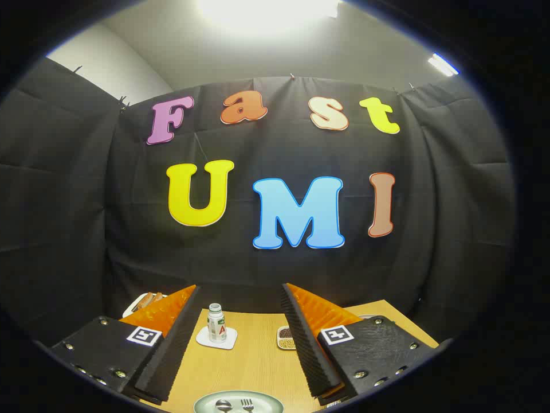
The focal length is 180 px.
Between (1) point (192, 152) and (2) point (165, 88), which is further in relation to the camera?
(2) point (165, 88)

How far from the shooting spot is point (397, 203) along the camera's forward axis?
67.8cm

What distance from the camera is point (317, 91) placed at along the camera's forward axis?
0.663 m

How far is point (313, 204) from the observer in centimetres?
65.3

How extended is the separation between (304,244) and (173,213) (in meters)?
0.511

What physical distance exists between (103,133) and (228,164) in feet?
2.321

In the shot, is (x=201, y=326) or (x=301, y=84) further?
(x=301, y=84)

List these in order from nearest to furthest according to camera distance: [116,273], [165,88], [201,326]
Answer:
1. [201,326]
2. [116,273]
3. [165,88]

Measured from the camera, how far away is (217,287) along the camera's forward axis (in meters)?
0.640

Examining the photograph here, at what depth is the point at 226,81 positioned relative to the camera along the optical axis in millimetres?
650

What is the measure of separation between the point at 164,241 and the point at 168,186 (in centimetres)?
25.5

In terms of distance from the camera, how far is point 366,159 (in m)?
0.667

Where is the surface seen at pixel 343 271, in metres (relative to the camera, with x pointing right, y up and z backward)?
(0.290, -0.295, -0.677)

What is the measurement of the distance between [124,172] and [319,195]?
849 millimetres

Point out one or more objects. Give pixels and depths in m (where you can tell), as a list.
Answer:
- table (251, 361)
- white coaster (229, 341): 0.456 m
- small dish (285, 342): 0.468 m
- plate (268, 401)
- spoon (223, 405)

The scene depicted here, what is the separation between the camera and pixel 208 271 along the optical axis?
63.4 centimetres

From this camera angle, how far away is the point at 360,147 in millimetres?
666

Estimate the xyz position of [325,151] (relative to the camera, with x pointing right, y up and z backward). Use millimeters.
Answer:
(197, 236, -659)
